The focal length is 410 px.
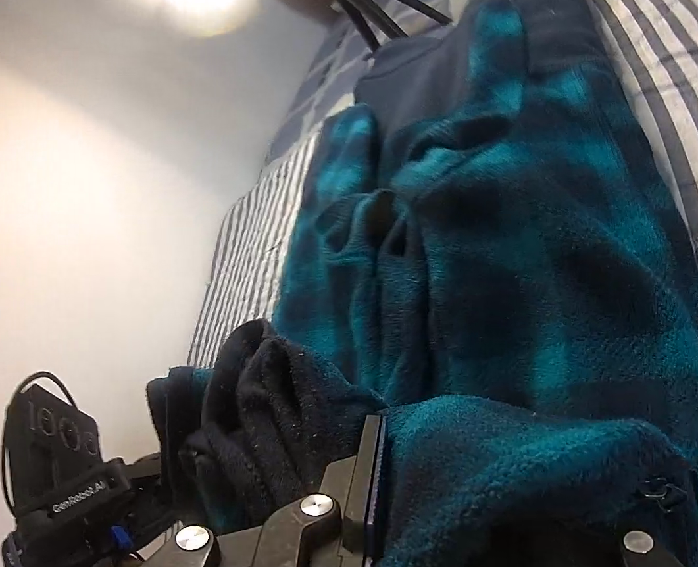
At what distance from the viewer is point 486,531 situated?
0.064m

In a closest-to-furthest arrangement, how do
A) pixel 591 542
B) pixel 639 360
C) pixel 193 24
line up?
pixel 591 542, pixel 639 360, pixel 193 24

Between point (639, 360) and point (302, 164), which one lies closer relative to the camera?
point (639, 360)

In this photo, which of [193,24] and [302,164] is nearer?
[302,164]

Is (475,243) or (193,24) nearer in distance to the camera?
(475,243)

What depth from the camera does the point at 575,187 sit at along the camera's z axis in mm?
153

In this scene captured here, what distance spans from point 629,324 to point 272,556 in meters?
0.132

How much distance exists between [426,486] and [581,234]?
0.114 meters

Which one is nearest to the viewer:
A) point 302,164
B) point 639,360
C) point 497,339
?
point 639,360

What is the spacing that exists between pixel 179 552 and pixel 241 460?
79mm

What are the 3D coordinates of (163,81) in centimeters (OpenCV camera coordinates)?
(-39.8, -42.3, 71.4)

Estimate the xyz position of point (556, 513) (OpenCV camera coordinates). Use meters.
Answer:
(0.040, 0.046, 0.064)

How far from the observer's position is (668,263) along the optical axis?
0.117 metres

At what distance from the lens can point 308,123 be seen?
1.941 feet

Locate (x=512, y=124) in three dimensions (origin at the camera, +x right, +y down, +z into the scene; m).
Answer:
(0.080, -0.083, 0.185)

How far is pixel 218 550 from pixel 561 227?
6.21 inches

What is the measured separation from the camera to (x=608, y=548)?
0.189ft

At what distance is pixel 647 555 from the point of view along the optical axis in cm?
4.9

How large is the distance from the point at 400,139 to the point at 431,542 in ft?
0.868

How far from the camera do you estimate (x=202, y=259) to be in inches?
27.70

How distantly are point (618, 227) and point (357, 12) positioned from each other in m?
0.441

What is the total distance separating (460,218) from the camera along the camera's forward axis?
176mm

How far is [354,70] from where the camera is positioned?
0.556m
